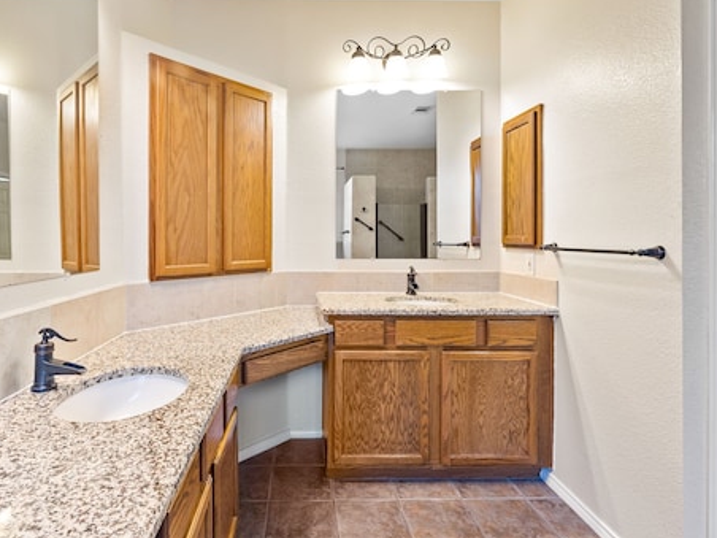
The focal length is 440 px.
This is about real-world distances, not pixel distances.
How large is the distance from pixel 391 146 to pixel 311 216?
66cm

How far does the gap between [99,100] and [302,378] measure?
186cm

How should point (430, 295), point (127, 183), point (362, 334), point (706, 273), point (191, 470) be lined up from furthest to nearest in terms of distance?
point (430, 295), point (362, 334), point (127, 183), point (706, 273), point (191, 470)

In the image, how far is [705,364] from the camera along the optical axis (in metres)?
1.57

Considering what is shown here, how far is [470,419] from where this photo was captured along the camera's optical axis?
2325 mm

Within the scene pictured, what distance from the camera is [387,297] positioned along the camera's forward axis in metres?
2.63

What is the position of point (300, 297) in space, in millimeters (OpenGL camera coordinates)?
(-370, -172, -2656)

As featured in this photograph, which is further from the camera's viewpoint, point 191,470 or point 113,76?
point 113,76

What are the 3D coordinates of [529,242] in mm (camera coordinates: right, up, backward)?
(891, 151, -2468)

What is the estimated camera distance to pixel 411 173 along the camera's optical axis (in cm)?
275

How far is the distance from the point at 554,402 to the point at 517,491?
18.7 inches

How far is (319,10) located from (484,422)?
2.50 meters

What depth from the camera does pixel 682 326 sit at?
1.59 m

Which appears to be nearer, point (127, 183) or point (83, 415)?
point (83, 415)

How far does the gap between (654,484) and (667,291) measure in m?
0.70

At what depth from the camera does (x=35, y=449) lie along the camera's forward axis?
0.82 m

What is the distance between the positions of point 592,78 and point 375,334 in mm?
1482

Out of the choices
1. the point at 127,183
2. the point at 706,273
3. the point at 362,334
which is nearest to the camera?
the point at 706,273

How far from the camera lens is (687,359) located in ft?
5.22

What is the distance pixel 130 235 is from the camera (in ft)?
6.17

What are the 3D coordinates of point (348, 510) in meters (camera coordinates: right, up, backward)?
(-0.06, -1.11, -2.06)

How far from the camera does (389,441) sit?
228 cm

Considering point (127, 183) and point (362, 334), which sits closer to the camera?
point (127, 183)
